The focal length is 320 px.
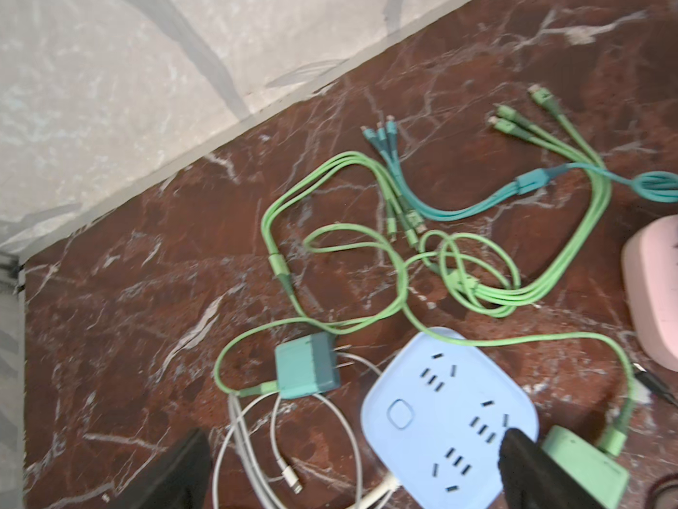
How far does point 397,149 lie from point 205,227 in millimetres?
221

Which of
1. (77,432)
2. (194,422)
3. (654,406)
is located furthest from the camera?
(77,432)

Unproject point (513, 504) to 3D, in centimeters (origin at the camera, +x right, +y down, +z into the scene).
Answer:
(4.7, 6.3, 8.3)

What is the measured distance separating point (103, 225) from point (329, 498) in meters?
0.390

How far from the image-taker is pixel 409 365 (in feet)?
0.757

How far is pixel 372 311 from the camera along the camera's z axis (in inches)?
11.11

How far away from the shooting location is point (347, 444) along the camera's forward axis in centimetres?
25.7

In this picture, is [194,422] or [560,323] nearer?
[560,323]

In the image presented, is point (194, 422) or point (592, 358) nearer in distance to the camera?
point (592, 358)

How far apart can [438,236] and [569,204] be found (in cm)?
10.7

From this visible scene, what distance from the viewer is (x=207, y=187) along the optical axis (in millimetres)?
382

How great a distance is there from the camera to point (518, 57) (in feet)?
1.025

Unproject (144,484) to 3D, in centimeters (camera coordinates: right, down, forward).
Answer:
(-4.3, 4.7, 7.2)

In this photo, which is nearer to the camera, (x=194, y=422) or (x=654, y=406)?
(x=654, y=406)

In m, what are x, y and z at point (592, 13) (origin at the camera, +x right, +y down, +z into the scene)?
(0.242, -0.214, 0.302)

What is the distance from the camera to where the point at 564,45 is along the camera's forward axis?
0.301 meters

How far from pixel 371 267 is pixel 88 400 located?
0.322 metres

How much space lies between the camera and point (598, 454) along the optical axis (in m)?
0.189

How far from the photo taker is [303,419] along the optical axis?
0.896 feet

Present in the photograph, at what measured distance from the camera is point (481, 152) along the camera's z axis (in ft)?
0.968

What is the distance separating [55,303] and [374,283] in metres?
0.386

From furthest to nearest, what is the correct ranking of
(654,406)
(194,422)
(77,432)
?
(77,432) > (194,422) > (654,406)

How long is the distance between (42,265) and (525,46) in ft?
1.975
